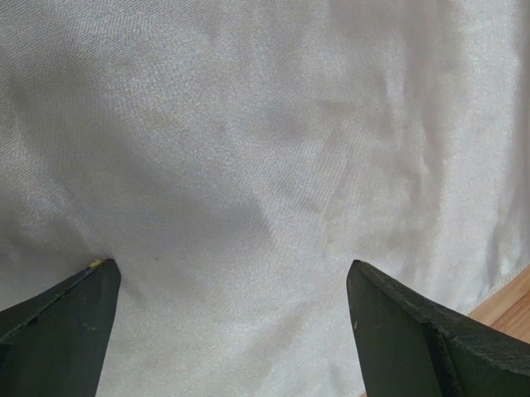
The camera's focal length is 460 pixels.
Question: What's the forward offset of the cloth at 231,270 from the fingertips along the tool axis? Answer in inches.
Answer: ~0.7 inches

